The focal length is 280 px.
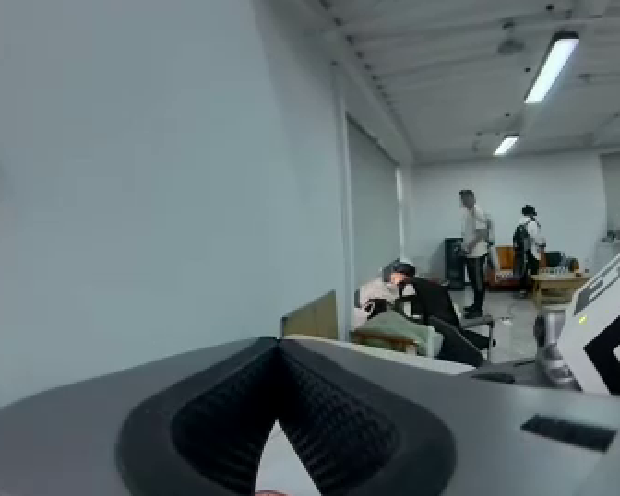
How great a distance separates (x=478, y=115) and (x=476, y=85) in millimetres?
935

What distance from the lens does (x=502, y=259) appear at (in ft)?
16.933

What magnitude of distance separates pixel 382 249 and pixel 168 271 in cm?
349.8

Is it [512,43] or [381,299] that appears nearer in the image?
[512,43]

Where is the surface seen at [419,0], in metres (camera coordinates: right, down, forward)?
(0.797, -1.601, 1.389)

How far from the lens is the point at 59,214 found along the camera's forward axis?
453 millimetres

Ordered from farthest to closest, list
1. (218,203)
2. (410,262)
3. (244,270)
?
(410,262) > (244,270) > (218,203)

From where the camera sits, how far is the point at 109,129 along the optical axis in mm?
530

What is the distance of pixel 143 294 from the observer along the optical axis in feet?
2.152

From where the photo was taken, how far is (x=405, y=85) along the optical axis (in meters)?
2.606

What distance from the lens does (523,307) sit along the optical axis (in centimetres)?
434.5

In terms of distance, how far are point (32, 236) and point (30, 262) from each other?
0.176ft

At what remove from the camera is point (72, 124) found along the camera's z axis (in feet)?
1.468

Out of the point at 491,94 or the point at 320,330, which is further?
the point at 491,94

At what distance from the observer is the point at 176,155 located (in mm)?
721

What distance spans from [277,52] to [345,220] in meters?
1.199

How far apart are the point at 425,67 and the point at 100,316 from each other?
2.978 meters

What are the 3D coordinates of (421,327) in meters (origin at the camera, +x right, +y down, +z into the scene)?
(0.682, 0.492, 1.680)

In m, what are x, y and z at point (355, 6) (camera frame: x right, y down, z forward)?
(0.358, -1.602, 1.463)

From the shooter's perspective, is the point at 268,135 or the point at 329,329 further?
the point at 329,329

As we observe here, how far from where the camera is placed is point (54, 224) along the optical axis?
444mm

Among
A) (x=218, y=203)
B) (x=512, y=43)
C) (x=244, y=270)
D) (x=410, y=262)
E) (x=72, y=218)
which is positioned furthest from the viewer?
(x=410, y=262)

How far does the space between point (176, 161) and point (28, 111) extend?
41.2cm
